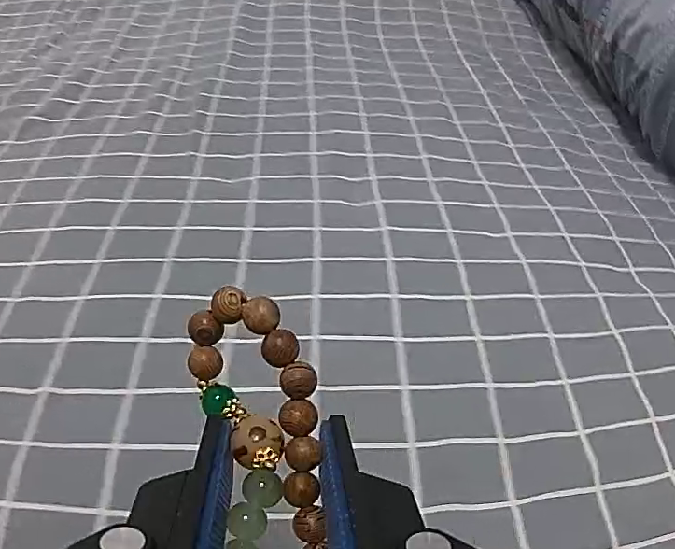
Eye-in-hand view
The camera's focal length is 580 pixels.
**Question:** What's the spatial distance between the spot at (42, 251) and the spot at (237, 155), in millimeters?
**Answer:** ~194 millimeters

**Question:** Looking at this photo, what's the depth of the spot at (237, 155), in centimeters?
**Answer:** I'd estimate 49.3 centimeters.

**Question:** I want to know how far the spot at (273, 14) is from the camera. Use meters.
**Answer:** 0.733 meters or so.

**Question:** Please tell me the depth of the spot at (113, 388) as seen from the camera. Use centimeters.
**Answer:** Depth: 29.0 centimeters.

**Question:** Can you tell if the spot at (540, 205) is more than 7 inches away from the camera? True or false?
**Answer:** True

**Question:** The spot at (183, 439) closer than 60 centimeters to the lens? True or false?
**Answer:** True

